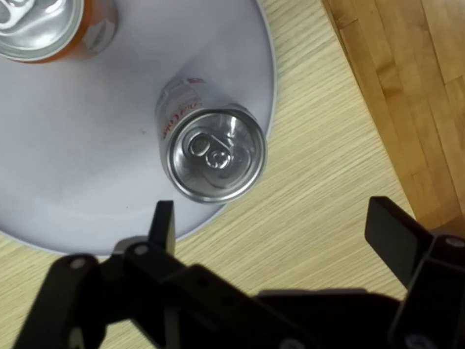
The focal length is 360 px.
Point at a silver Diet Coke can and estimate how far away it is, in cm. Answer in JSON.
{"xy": [217, 154], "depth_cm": 18.3}
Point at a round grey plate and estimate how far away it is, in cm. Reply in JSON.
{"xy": [34, 162], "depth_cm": 27.7}
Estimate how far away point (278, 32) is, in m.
0.268
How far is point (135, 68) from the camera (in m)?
0.263
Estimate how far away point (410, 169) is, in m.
1.105
